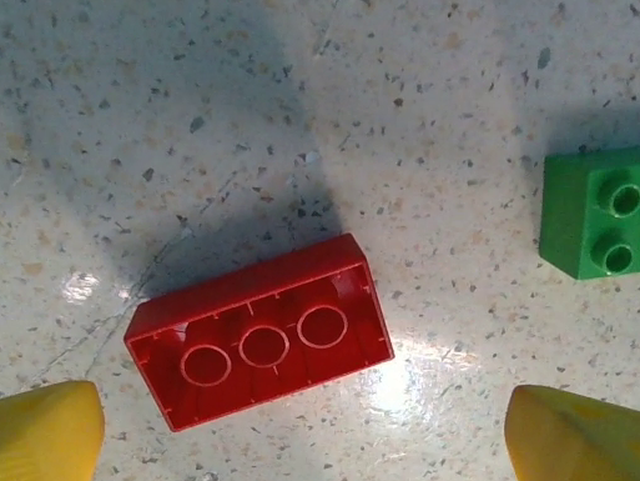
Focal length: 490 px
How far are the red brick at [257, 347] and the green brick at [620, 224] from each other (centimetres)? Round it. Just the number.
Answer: 10
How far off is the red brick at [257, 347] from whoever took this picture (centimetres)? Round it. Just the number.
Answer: 13
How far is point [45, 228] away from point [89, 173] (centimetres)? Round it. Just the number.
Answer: 2
